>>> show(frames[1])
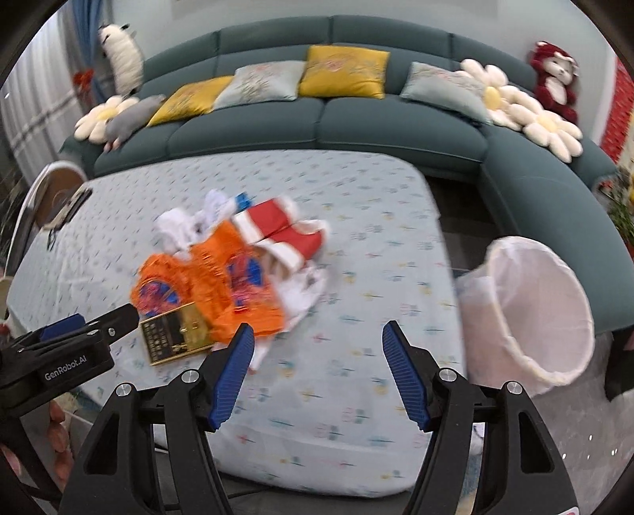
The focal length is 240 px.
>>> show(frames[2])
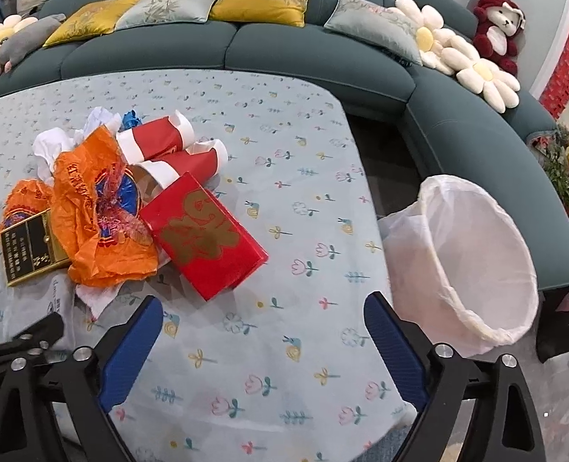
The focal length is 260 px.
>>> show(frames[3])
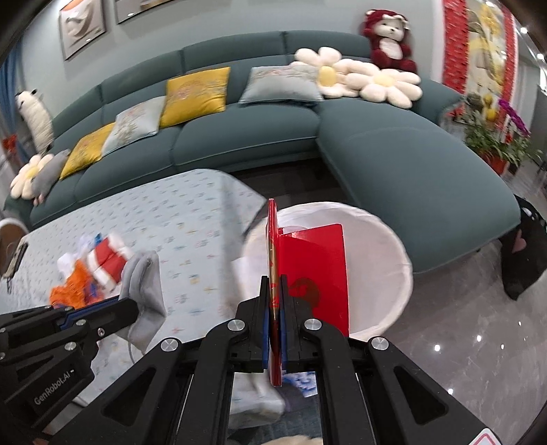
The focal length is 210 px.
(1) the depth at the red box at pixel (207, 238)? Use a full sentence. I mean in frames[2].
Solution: The red box at pixel (207, 238) sits 182 millimetres from the camera.
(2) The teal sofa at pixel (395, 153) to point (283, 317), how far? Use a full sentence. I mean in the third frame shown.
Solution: From the teal sofa at pixel (395, 153) to point (283, 317) it is 689 millimetres.
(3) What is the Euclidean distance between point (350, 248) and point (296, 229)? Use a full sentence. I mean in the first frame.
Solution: The vector from point (350, 248) to point (296, 229) has a length of 75 millimetres.
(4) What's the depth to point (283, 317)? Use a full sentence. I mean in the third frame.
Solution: The distance between the lens and point (283, 317) is 85 millimetres.
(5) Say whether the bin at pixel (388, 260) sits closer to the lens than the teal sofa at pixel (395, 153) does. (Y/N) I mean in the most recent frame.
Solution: Y
